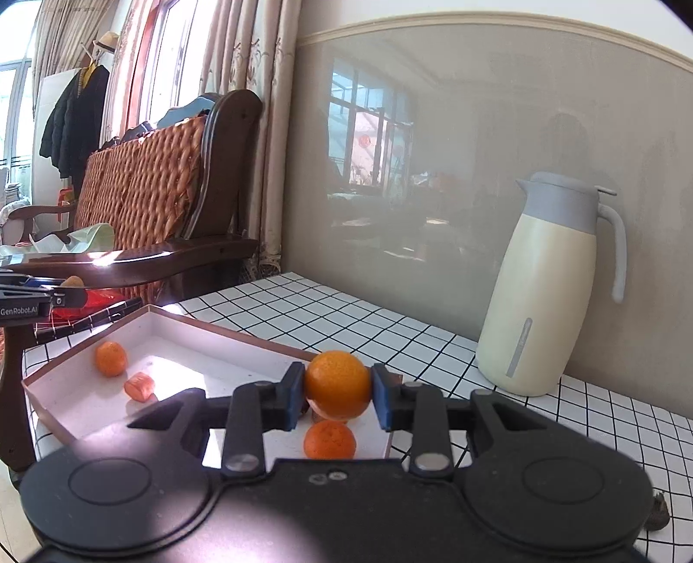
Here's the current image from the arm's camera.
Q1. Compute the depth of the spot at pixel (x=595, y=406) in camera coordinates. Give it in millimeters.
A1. 325 mm.

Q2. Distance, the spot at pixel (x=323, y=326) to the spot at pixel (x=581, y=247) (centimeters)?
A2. 37.7 cm.

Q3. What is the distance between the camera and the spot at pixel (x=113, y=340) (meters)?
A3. 0.320 m.

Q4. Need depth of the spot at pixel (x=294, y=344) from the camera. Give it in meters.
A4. 0.432 m.

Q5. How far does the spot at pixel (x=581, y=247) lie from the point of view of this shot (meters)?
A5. 0.290 m.

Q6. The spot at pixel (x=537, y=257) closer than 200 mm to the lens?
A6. No.

